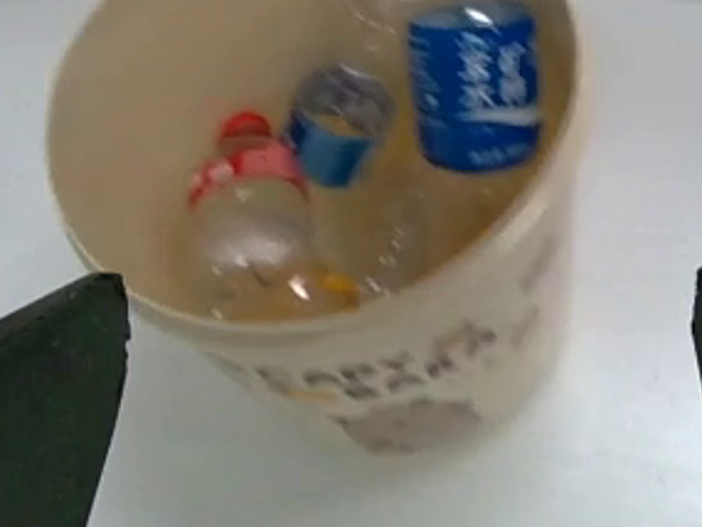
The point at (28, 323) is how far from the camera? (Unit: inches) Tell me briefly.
The point at (28, 323) has a depth from the camera of 4.9 inches.

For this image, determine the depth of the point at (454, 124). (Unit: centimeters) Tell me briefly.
The point at (454, 124) is at a depth of 43.3 centimeters.

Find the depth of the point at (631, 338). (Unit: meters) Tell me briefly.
In camera coordinates, the point at (631, 338) has a depth of 0.576 meters.

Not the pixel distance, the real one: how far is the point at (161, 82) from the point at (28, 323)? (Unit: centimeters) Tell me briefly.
A string stretched from the point at (161, 82) to the point at (28, 323) would measure 38.2 centimeters.

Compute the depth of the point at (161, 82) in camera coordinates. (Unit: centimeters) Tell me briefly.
From where the picture was taken, the point at (161, 82) is about 48.9 centimeters away.

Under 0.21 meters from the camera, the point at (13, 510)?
Yes

